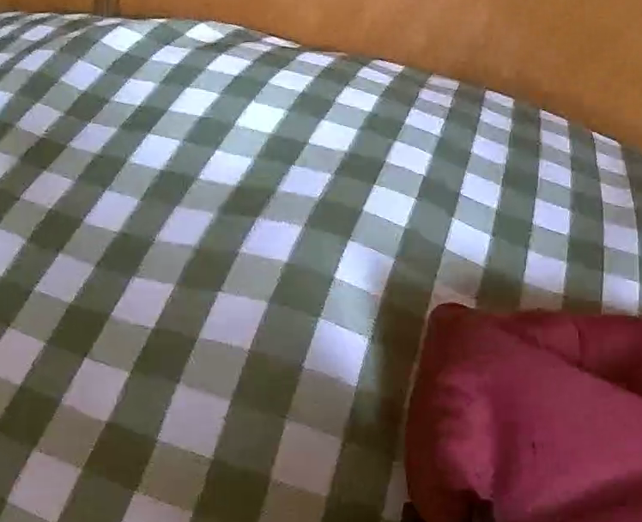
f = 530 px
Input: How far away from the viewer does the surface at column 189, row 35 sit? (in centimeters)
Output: Approx. 25.6 cm.
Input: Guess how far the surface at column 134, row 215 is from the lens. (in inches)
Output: Approx. 7.0 in.
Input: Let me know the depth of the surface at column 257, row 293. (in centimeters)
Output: Approx. 16.3 cm.
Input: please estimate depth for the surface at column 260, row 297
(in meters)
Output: Approx. 0.161 m.
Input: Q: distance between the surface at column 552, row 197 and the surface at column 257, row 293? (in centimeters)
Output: Approx. 13.3 cm.
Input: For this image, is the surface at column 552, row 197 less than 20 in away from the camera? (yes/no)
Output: Yes.
